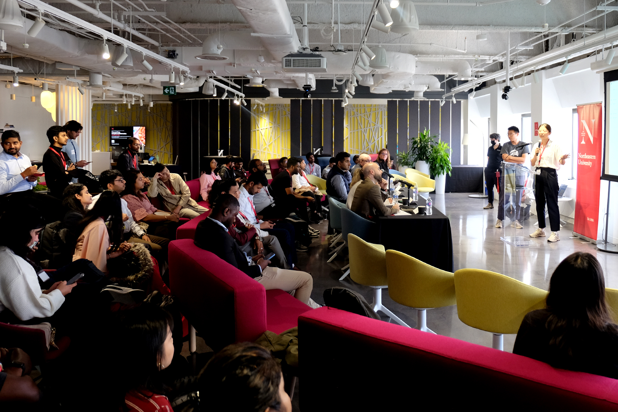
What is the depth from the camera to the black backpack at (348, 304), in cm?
233.6
